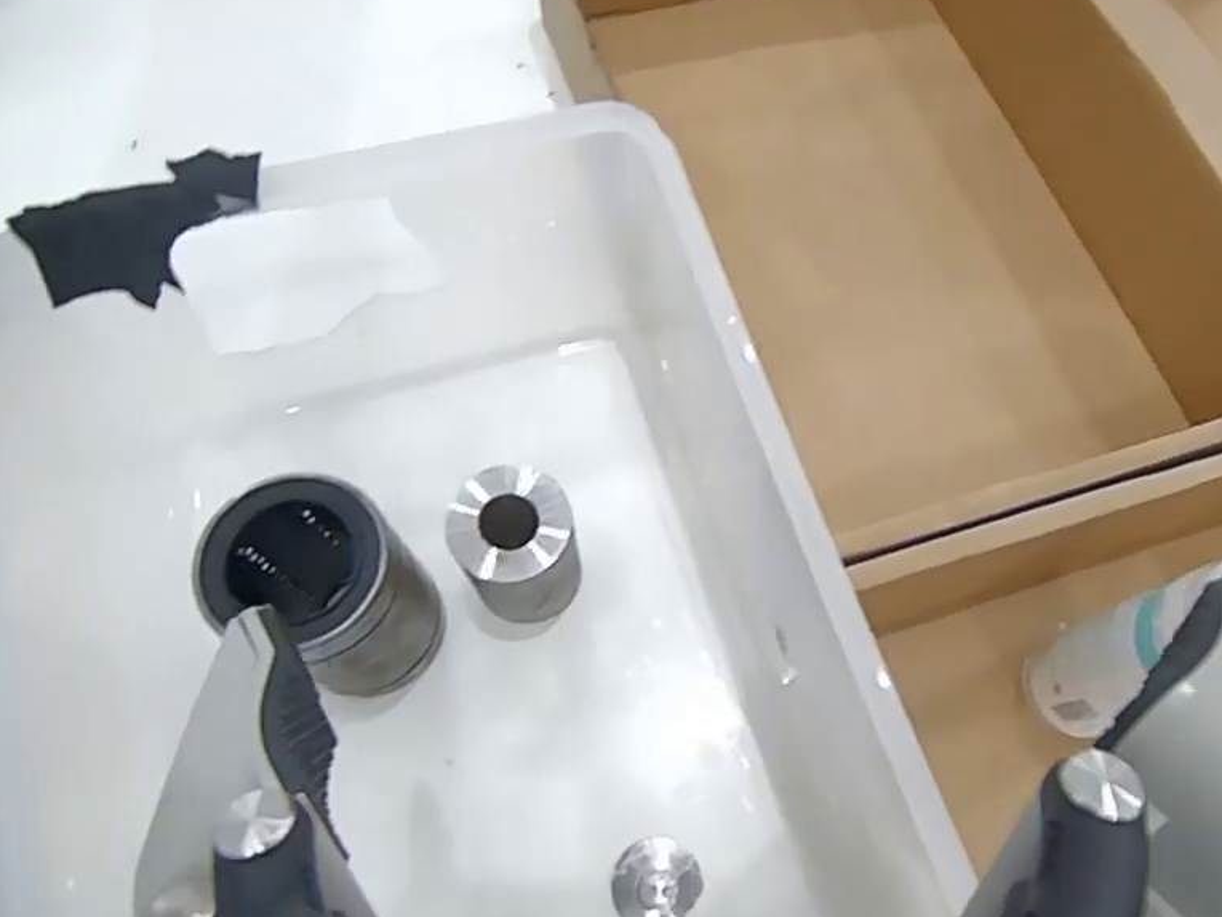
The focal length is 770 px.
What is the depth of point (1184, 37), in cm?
39.8
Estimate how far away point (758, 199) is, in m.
0.34
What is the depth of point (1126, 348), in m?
0.33
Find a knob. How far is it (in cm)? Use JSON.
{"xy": [656, 884], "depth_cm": 20.6}
